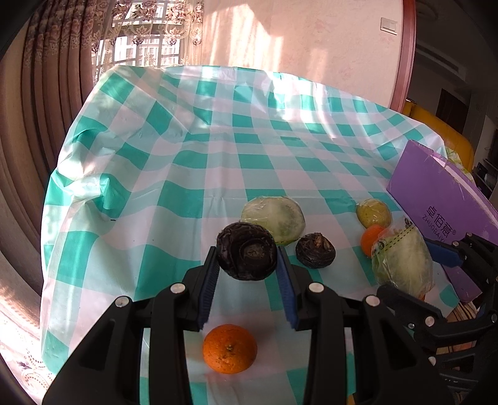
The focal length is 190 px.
Query: Turning the image 90 degrees counterclockwise, in which half would the green-checked plastic cloth at 165,155 land, top or bottom?
Result: bottom
Query: Would turning the camera left reduce the error in centring the green-checked plastic cloth at 165,155?
Result: yes
